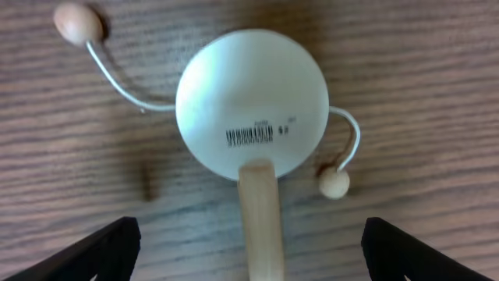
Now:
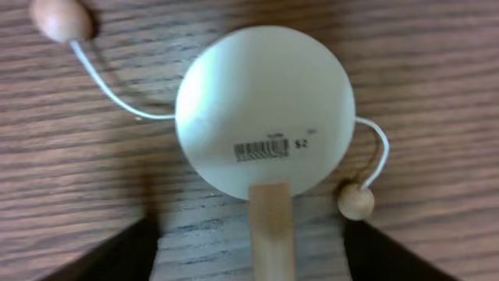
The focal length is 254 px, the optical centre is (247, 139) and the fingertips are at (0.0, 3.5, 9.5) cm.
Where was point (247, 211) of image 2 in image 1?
[238, 192]
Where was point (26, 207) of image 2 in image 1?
[41, 191]
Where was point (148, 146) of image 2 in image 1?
[151, 135]
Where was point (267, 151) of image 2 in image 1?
[255, 136]
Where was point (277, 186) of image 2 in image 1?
[263, 167]
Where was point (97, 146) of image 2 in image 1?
[107, 135]
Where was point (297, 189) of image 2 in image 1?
[281, 170]
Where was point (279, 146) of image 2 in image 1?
[264, 132]
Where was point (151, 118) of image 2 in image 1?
[154, 109]
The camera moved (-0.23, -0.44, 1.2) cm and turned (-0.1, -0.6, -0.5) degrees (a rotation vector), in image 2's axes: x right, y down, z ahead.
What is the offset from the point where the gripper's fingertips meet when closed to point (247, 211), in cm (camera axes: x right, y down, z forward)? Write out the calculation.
Match in image 1: (238, 192)
Lens distortion: small
Without the rotation = (238, 192) rotated by (0.1, 0.6, 0.5) degrees = (240, 191)
Shift in y = 191 - 211 = -20 px
Pixels from centre = 191 - 139 = 52 px
Depth = (focal length × move down - pixels from centre × move ahead) / shift = (254 × (-0.44) - 52 × 1.2) / (-20) = (-111.76 - 62.4) / (-20) = -174.16 / (-20) = 8.7 cm
Right of the camera = (x - centre x) × depth / focal length = (247 - 247) × 8.7 / 254 = 0.0 cm
Down from the camera = (y - centre y) × depth / focal length = (211 - 139) × 8.7 / 254 = 2.5 cm
Offset = (right, down, depth) - fingertips = (0.0, 2.5, 8.7) - (0.0, 3.5, 9.5) = (0.0, -1.0, -0.8) cm
Between the fingers? maybe
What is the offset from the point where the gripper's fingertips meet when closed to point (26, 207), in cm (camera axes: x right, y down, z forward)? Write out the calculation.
Match in image 1: (41, 191)
Lens distortion: small
Without the rotation = (41, 191) rotated by (0.1, 0.6, 0.5) degrees = (45, 188)
Shift in x = 45 - 26 = 19 px
Pixels from centre = 45 - 247 = -202 px
Depth = (focal length × move right - pixels from centre × move ahead) / shift = (254 × (-0.23) - (-202) × 1.2) / 19 = (-58.42 - (-242.4)) / 19 = 183.98 / 19 = 9.7 cm
Right of the camera = (x - centre x) × depth / focal length = (26 - 247) × 9.7 / 254 = -8.4 cm
Down from the camera = (y - centre y) × depth / focal length = (207 - 139) × 9.7 / 254 = 2.6 cm
Offset = (right, down, depth) - fingertips = (-8.4, 2.6, 9.7) - (0.0, 3.5, 9.5) = (-8.4, -0.9, 0.2) cm
Between the fingers? no
